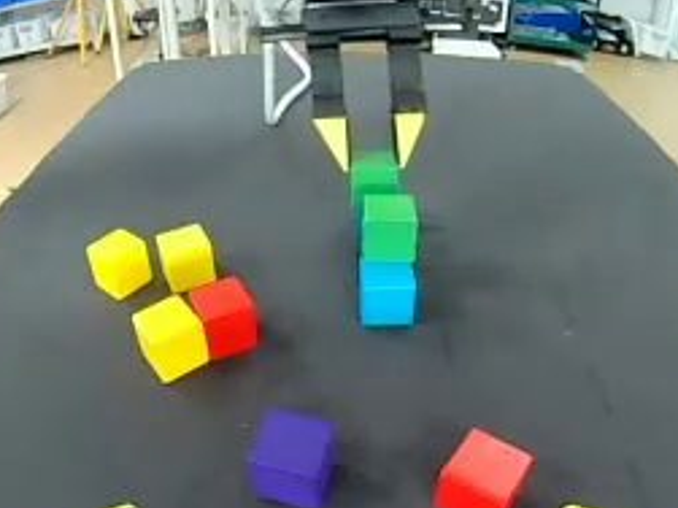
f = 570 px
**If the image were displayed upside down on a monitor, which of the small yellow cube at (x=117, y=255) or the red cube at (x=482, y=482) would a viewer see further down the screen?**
The small yellow cube.

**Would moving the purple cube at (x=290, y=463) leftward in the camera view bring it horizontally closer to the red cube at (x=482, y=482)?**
No.

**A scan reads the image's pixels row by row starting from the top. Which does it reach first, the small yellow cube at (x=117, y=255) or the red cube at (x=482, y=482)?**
The small yellow cube.

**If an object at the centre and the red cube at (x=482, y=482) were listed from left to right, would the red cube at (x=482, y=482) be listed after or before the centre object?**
After.

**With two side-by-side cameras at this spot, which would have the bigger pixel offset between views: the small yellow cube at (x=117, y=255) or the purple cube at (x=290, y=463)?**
The purple cube.

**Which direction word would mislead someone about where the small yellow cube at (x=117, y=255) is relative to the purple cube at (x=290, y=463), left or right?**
Right.

